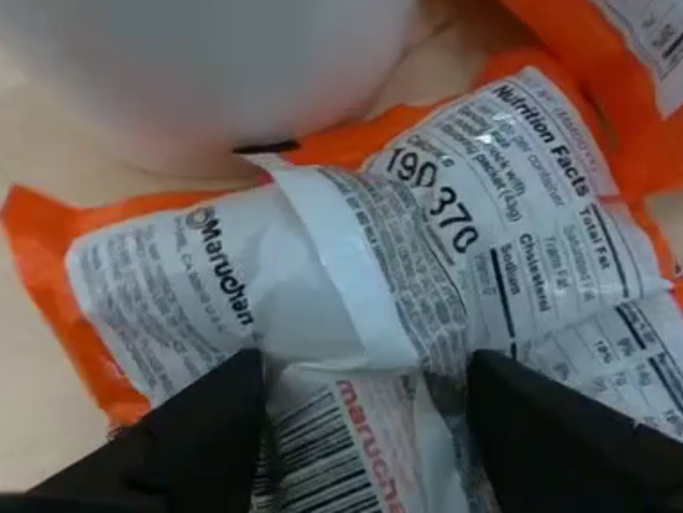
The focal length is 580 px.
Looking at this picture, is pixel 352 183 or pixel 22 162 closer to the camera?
pixel 352 183

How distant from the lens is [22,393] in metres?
0.123

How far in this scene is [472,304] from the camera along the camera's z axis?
10.2cm

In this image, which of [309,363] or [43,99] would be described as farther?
[43,99]

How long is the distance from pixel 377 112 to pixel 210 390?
82mm

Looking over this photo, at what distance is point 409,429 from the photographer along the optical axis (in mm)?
98

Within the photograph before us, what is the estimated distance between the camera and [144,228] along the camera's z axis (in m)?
0.099

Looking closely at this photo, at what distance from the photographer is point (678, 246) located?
13.6 cm

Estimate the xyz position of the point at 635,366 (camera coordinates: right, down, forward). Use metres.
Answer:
(0.052, 0.020, 0.105)

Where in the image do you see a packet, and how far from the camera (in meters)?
(452, 273), 0.101 meters

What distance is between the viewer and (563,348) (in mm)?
105

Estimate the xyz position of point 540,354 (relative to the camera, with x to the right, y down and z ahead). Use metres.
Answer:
(0.036, 0.018, 0.105)

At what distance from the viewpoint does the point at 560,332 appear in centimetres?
10.6

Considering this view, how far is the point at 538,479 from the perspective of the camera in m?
0.080

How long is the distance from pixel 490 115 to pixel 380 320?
1.80 inches

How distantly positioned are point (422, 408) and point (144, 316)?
1.98 inches

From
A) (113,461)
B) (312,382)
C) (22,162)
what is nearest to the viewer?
(113,461)

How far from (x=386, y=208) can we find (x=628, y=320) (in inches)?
1.91
